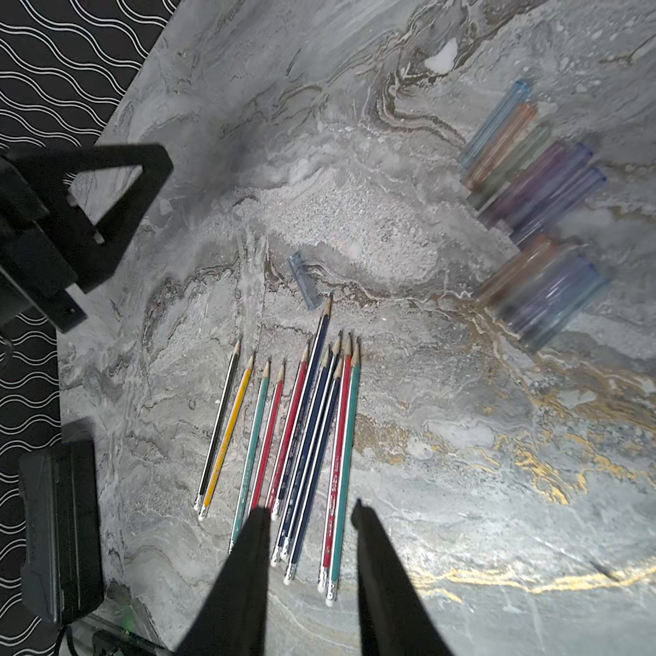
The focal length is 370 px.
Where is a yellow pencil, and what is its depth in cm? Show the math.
Position in the image: (248, 370)
Edge pixels: (201, 520), (253, 353)
Apparent span = √((253 − 201)² + (520 − 353)²) = 175 px
Real span ≈ 17.8 cm
Distance from the camera = focal length × real span / apparent span = 370 × 17.8 / 175 = 37.6 cm
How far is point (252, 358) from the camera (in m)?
0.34
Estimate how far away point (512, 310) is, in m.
0.20
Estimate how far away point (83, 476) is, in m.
0.57
